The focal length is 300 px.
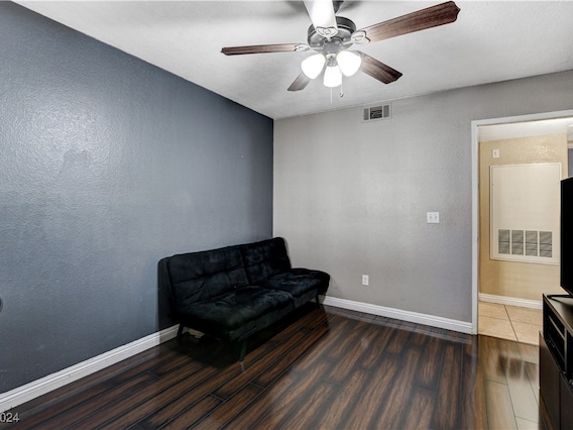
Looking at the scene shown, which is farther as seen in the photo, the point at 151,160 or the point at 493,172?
the point at 493,172

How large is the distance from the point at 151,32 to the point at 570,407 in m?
3.35

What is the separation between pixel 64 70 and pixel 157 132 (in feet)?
2.60

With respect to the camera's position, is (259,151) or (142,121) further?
(259,151)

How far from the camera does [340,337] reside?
2.95 m

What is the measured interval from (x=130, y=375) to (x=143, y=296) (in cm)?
64

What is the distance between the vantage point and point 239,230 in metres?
3.74

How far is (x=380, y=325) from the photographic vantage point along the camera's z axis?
10.7 feet

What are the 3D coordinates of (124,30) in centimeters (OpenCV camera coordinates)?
(-118, -134, 219)

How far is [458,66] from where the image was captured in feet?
8.76

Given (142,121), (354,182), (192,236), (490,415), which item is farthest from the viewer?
(354,182)

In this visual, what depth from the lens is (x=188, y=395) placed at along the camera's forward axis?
2047 mm

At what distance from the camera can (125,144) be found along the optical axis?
8.20ft

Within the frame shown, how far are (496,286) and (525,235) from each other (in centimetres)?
76

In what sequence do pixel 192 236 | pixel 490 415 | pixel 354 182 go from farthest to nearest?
pixel 354 182
pixel 192 236
pixel 490 415

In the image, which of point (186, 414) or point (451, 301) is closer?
point (186, 414)

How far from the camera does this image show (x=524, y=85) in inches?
113

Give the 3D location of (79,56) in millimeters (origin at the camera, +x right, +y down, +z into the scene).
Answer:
(-1517, -1163, 2199)

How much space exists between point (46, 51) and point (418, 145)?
3.37 metres

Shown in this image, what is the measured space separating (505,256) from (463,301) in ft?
5.14

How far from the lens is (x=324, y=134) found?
397 centimetres

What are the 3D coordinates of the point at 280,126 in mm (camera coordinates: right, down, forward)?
(-78, -1264, 4312)

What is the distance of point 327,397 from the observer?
2.03 meters
